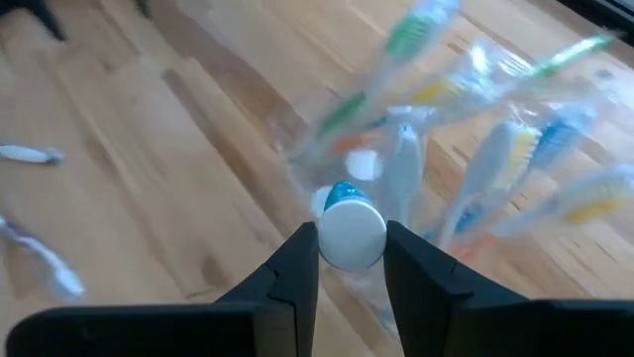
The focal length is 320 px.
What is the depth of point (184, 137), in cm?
33.0
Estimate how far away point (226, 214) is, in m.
0.297
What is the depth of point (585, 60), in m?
0.337
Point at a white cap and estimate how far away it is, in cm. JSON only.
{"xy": [351, 226], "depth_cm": 9.9}
